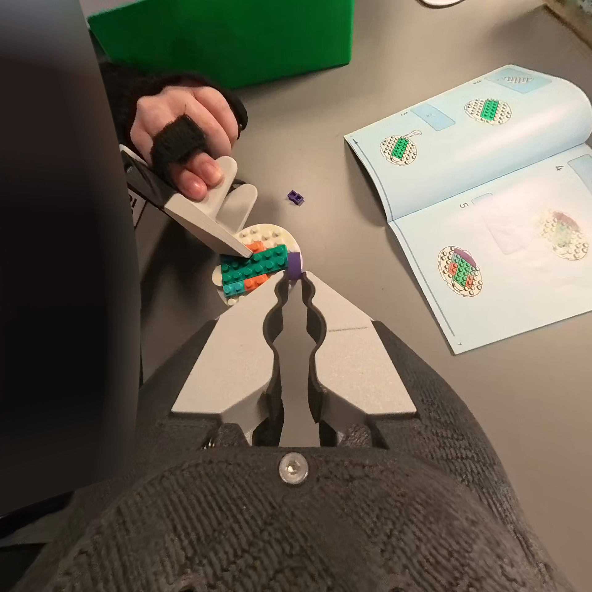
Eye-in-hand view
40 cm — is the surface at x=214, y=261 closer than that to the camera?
Yes

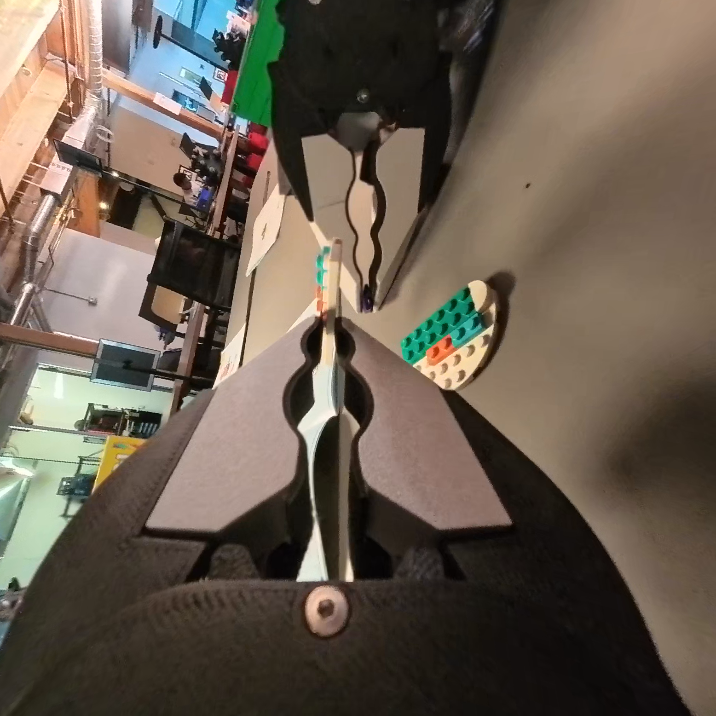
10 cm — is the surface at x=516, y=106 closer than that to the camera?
No

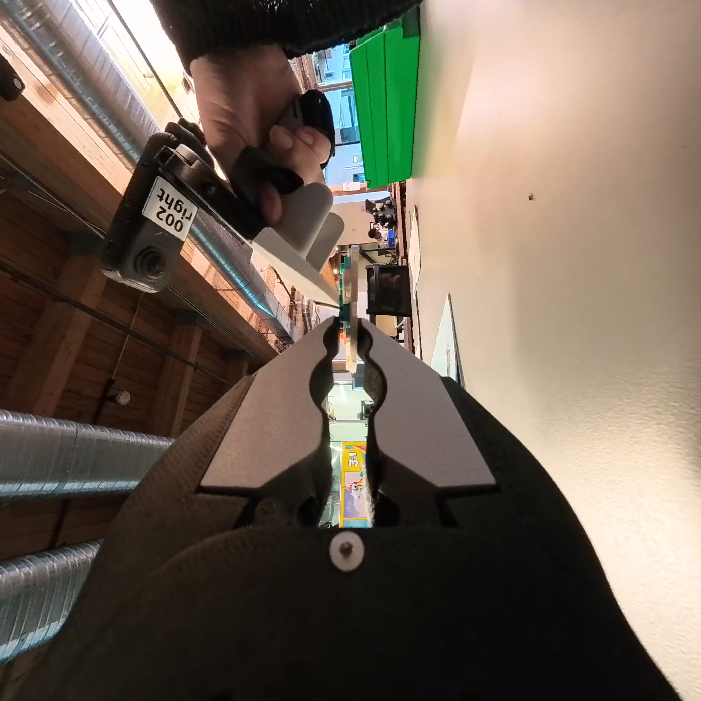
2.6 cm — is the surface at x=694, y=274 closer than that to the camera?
No

